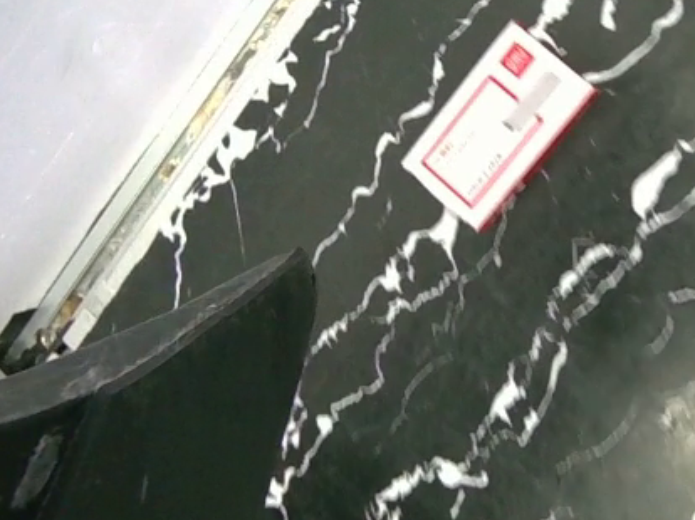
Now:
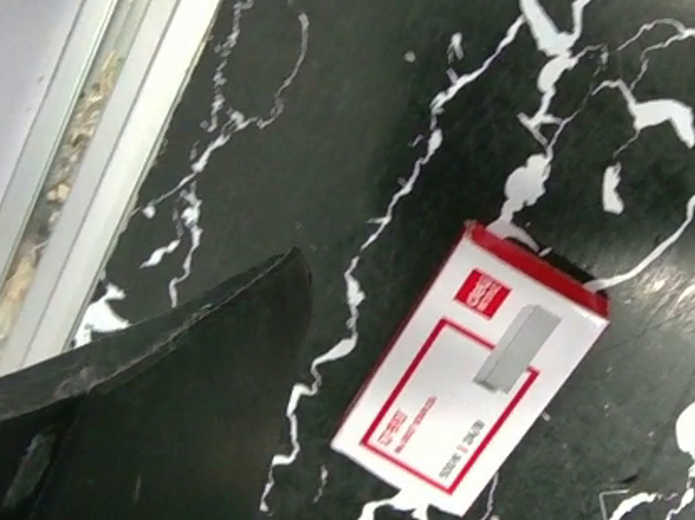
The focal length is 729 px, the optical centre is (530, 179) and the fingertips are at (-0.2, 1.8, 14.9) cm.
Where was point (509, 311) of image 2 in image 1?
[531, 74]
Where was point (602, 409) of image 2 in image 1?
[584, 174]
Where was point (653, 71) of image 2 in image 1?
out of view
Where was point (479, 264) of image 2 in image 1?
[518, 38]
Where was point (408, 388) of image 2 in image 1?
[459, 124]
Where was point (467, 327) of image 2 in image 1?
[504, 83]
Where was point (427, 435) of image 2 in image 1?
[464, 160]
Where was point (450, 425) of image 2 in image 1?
[480, 153]
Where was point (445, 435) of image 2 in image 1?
[476, 161]
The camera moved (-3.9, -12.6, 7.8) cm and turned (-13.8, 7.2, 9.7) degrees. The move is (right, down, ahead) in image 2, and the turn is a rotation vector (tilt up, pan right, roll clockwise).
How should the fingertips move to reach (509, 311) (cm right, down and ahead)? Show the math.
Match in image 1: (531, 74)
Lens distortion: small
With the camera's turn undone = (531, 74) rotated by (13.8, -7.2, -9.7) degrees = (401, -107)
Parallax in y = -107 - 311 = -418 px
Pixels from centre = -107 - 179 = -286 px
Depth = (focal length * move down - pixels from centre * move ahead) / parallax = (729 * (-12.6) - (-286) * 7.8) / (-418) = (-9185.4 - (-2230.8)) / (-418) = -6954.6 / (-418) = 16.6 cm
Right of the camera = (x - centre x) * depth / focal length = (509 - 530) * 16.6 / 729 = -0.5 cm
Down from the camera = (y - centre y) * depth / focal length = (311 - 179) * 16.6 / 729 = 3.0 cm
From the fingertips = (right, down, depth) - fingertips = (-0.5, 3.0, 16.6) - (-0.2, 1.8, 14.9) = (-0.3, 1.2, 1.7) cm
Between the fingers? no
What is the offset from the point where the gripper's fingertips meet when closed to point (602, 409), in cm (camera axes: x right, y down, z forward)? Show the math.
Match in image 1: (584, 174)
Lens distortion: small
With the camera's turn undone = (584, 174) rotated by (13.8, -7.2, -9.7) degrees = (476, -6)
Parallax in y = -6 - 409 = -415 px
Pixels from centre = -6 - 179 = -185 px
Depth = (focal length * move down - pixels from centre * move ahead) / parallax = (729 * (-12.6) - (-185) * 7.8) / (-415) = (-9185.4 - (-1443)) / (-415) = -7742.4 / (-415) = 18.7 cm
Right of the camera = (x - centre x) * depth / focal length = (602 - 530) * 18.7 / 729 = 1.8 cm
Down from the camera = (y - centre y) * depth / focal length = (409 - 179) * 18.7 / 729 = 5.9 cm
From the fingertips = (right, down, depth) - fingertips = (1.8, 5.9, 18.7) - (-0.2, 1.8, 14.9) = (2.0, 4.1, 3.8) cm
Between the fingers? no
